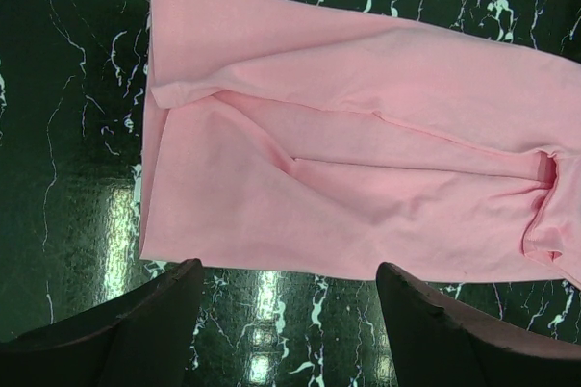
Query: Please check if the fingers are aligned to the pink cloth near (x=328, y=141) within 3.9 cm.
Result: No
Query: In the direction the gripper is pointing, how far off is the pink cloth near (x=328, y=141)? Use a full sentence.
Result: Only counting the approach direction, the pink cloth near (x=328, y=141) is forward of the fingertip plane by 0.181 m.
